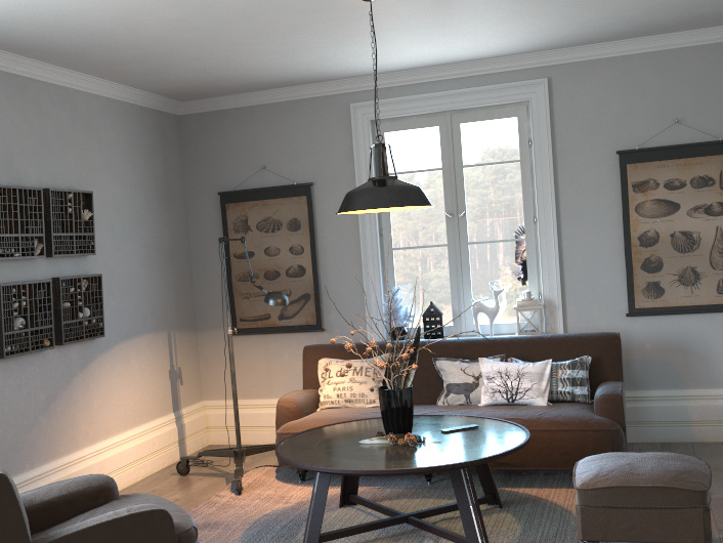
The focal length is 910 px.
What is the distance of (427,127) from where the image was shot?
6721mm

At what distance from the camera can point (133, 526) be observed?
3375 mm

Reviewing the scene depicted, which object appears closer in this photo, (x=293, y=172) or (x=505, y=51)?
(x=505, y=51)

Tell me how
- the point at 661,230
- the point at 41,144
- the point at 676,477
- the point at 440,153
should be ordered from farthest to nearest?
the point at 440,153 > the point at 661,230 > the point at 41,144 > the point at 676,477

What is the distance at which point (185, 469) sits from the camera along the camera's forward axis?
20.4ft

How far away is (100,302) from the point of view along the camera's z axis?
585cm

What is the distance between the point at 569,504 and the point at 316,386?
2053 mm

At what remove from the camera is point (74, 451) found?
5.55 m

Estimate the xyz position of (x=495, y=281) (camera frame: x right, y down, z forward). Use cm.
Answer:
(95, 7, 649)

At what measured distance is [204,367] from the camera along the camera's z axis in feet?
23.8

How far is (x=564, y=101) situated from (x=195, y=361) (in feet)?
11.2

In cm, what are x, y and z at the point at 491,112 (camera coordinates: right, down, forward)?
(93, -114, 658)

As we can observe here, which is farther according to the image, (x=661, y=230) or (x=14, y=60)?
(x=661, y=230)

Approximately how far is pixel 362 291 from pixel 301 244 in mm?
590

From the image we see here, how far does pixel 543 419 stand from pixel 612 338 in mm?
878

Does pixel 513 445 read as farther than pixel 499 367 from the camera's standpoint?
No

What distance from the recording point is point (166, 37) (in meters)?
5.08

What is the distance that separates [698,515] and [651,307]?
267 centimetres

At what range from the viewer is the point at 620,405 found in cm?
526

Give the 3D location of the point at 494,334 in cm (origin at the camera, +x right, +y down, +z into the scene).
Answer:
(97, 46, 667)

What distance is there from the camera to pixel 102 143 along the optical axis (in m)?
6.13

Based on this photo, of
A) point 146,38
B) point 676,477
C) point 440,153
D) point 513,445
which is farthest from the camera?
point 440,153

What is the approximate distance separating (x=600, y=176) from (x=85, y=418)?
381 centimetres
